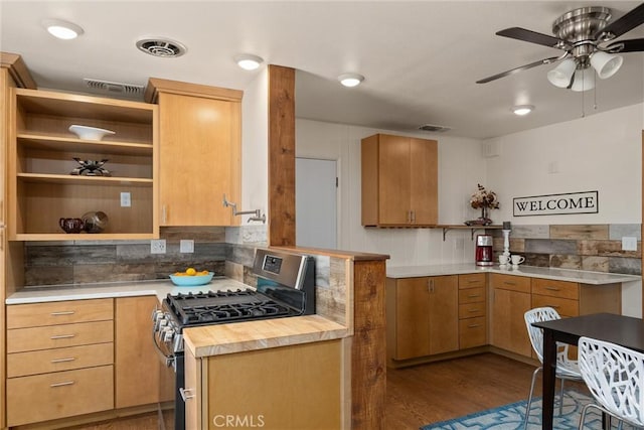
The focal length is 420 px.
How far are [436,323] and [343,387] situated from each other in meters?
2.31

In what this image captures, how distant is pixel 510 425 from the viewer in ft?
8.86

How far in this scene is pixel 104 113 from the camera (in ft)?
10.0

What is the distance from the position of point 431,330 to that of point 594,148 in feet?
7.48

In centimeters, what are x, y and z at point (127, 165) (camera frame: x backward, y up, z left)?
(-332, 39, 156)

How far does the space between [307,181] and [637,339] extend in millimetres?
2757

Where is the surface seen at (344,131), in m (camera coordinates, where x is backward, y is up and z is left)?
(-4.22, 0.85, -0.23)

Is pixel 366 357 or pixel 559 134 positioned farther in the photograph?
pixel 559 134

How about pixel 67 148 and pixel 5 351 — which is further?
pixel 67 148

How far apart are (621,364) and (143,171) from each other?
3320mm

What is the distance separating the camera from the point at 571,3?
1.88 m

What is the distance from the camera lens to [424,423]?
276cm

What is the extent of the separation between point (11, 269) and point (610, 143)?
4.83 m

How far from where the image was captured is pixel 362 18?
201cm

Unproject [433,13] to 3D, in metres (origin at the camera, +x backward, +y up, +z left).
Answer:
(-1.96, 0.95, -0.53)

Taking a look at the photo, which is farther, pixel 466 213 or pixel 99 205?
pixel 466 213

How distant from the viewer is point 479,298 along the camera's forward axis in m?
4.18

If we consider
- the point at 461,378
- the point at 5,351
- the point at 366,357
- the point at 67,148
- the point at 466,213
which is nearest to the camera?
the point at 366,357

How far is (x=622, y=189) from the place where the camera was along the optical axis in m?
3.65

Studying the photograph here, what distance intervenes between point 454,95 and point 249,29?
181 centimetres

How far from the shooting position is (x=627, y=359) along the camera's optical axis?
1777 millimetres

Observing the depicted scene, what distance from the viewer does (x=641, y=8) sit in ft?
5.25

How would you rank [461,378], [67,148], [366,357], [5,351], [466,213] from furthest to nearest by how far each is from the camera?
[466,213], [461,378], [67,148], [5,351], [366,357]
